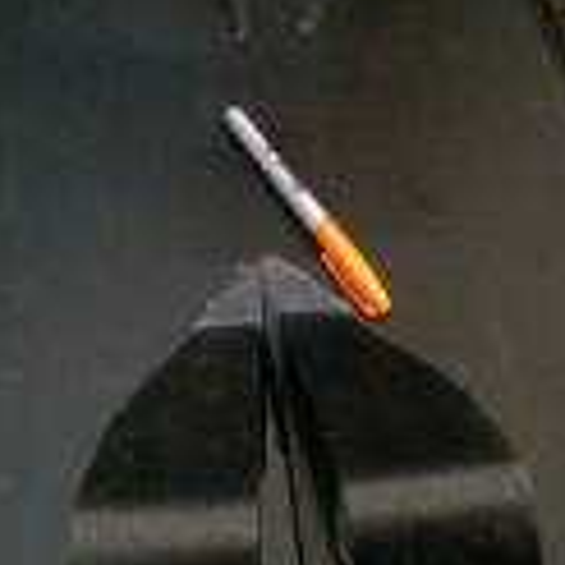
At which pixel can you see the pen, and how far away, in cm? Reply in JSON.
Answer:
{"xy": [310, 209], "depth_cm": 43.2}

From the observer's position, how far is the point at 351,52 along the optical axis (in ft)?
1.727

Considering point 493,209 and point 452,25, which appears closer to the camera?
point 493,209

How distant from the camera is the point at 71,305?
0.385 m

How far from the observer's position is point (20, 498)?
33.4 cm

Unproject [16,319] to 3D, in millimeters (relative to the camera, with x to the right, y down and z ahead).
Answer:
(-141, 14, 376)

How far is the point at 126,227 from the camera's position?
416mm

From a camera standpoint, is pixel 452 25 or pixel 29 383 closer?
pixel 29 383

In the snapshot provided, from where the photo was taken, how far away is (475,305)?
435mm

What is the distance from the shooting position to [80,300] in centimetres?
38.7

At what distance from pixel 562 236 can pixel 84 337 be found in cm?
30.5

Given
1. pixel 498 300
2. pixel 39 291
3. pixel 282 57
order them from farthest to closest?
pixel 282 57 → pixel 498 300 → pixel 39 291

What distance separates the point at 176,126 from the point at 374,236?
137 millimetres

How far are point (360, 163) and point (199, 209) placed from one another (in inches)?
4.43

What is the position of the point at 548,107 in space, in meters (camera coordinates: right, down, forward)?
(0.197, -0.097, 0.534)

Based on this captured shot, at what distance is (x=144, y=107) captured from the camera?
18.21 inches

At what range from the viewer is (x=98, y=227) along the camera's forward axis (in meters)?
0.412

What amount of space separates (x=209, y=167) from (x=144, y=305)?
3.48 inches
